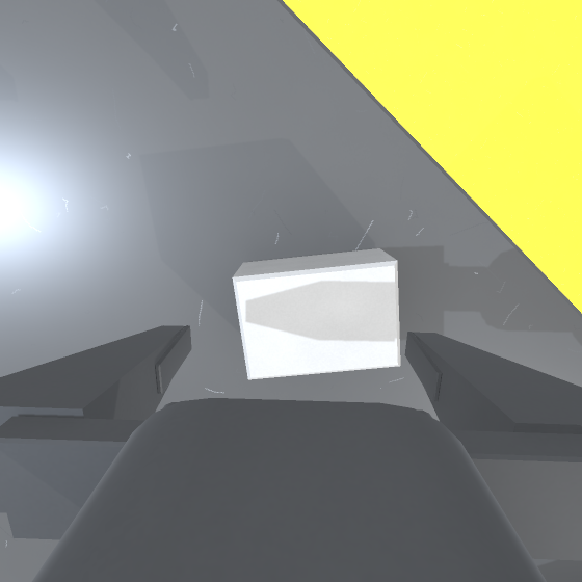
Question: The gripper tips — how far from point (x=285, y=241) (metres)? Just the number.
Answer: 0.059

Question: Is point (x=352, y=76) positioned less than 0.07 m from the arm's fingertips?
Answer: no

Question: The block: how far in front of the fingers, along the direction the hand points (metres)? Just the number.
Answer: 0.024

Question: How far above or below the gripper's pointing line does point (x=56, y=184) sit in the in-hand camera (metres)?
Answer: 0.045 up

Question: If you want to line up with point (x=56, y=184), is it a left or a right move?
Answer: left

